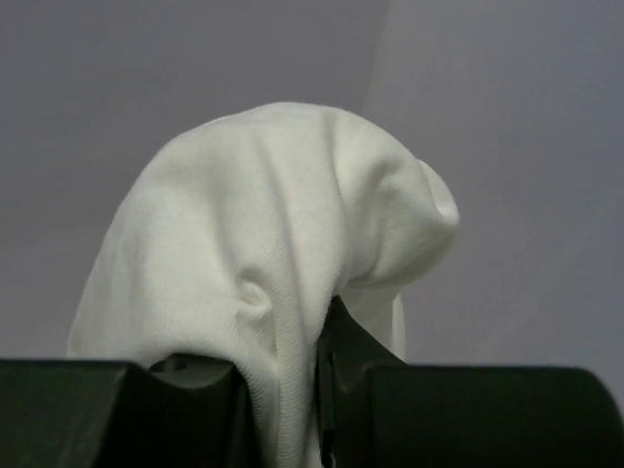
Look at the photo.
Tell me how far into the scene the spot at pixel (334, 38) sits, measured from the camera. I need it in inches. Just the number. 15.1
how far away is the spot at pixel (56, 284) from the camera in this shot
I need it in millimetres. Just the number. 401
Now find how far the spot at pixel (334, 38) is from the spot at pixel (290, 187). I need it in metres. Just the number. 0.330
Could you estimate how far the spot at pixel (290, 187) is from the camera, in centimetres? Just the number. 10.1
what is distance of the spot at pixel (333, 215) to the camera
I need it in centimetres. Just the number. 10.2
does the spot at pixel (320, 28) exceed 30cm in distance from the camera yes
